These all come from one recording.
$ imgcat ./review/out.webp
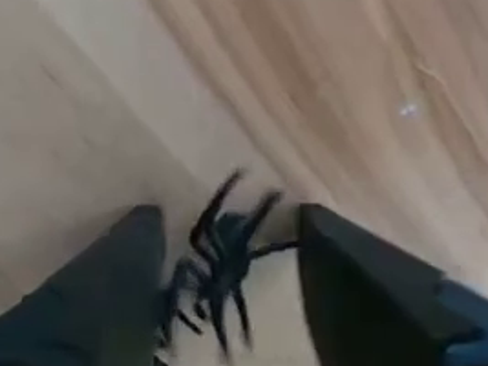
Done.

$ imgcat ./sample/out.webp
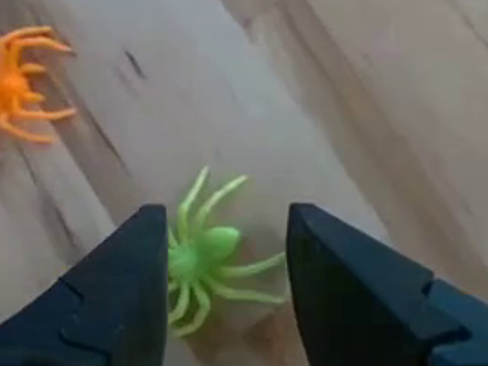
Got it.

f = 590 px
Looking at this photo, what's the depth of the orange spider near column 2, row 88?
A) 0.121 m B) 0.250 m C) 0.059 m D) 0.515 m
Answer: A) 0.121 m
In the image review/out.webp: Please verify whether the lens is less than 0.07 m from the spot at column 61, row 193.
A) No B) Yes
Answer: A) No
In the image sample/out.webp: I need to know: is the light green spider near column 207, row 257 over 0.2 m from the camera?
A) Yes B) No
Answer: B) No
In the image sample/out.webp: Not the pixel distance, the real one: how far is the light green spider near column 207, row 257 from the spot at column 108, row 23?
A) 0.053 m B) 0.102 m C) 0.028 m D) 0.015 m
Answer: A) 0.053 m
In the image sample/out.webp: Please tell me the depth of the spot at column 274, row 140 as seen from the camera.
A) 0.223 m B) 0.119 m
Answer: B) 0.119 m
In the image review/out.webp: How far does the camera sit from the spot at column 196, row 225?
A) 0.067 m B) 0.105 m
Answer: B) 0.105 m
